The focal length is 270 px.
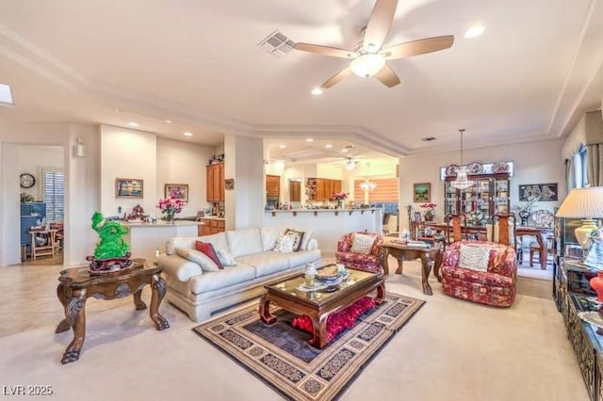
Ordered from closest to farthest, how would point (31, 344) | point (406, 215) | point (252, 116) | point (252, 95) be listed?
point (31, 344), point (252, 95), point (252, 116), point (406, 215)

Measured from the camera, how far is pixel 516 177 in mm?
6820

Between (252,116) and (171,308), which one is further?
(252,116)

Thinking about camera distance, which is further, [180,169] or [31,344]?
[180,169]

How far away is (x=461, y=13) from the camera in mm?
2250

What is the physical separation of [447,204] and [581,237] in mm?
5064

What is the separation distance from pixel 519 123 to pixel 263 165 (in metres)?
5.41

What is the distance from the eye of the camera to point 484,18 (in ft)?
7.59

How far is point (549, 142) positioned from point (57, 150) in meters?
13.1

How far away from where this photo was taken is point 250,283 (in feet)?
11.7

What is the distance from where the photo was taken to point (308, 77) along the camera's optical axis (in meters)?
3.44

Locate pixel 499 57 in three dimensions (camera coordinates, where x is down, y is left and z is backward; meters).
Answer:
(-1.56, -2.17, -2.96)

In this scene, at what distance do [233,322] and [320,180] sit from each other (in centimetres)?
825

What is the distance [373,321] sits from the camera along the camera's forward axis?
3006mm

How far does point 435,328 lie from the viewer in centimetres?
286

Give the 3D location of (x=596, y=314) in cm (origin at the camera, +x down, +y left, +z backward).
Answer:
(85, -220, -202)

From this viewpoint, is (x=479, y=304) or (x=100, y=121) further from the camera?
(x=100, y=121)

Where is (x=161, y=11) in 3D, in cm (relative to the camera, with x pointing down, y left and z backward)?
(-156, 115, -223)

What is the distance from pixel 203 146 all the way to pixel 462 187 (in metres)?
6.75

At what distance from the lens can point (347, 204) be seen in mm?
8141

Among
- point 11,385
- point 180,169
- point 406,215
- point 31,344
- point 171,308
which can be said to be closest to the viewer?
point 11,385

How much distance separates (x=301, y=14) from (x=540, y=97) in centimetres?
411

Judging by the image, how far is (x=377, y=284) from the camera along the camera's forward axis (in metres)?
3.38
